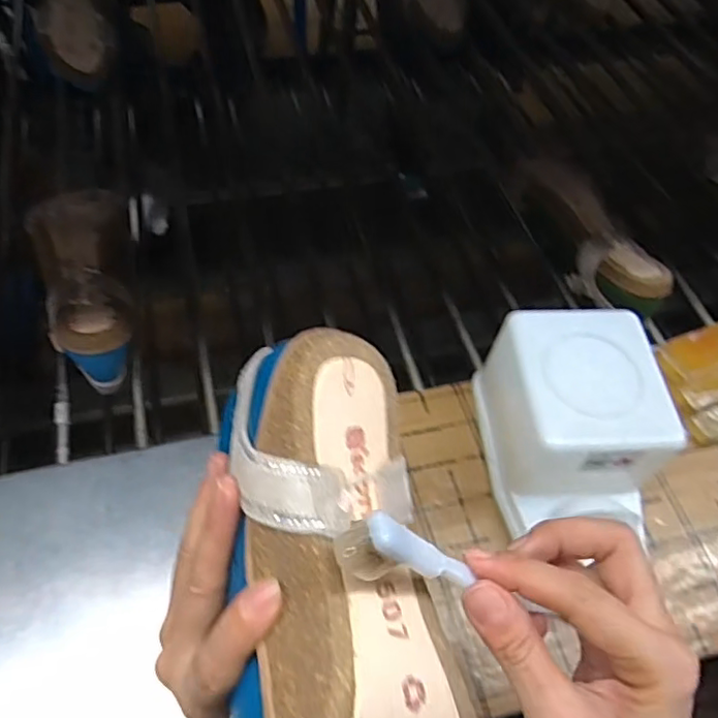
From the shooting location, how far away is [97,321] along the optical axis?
1.705 feet

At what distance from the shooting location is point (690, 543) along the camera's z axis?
0.465m

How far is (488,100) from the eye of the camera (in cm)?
98.7

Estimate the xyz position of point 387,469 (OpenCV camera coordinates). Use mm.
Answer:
(12, 45, 253)

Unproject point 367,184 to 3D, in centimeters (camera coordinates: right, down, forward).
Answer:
(1.5, -33.2, 115.5)

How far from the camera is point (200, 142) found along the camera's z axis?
1.059 meters

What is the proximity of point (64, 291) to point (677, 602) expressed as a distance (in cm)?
54.8

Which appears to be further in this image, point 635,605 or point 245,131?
point 245,131

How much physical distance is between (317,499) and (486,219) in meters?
0.879

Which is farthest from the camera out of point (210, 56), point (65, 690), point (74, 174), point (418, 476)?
point (210, 56)

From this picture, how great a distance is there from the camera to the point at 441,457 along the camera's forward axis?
484 millimetres

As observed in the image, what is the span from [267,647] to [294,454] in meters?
0.067

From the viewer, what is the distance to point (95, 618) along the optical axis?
16.01 inches

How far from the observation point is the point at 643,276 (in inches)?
23.48

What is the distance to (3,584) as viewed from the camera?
414 mm

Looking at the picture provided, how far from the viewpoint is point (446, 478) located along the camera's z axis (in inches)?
18.74

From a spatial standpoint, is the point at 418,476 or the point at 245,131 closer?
the point at 418,476

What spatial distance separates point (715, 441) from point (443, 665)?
38.1cm

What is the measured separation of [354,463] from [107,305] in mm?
378

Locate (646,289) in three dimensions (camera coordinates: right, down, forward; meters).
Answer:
(0.270, -0.066, 0.585)

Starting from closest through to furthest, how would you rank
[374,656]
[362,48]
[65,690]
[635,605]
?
[374,656]
[635,605]
[65,690]
[362,48]

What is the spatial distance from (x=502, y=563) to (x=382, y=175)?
104.3 centimetres

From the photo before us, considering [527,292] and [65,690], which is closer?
[65,690]
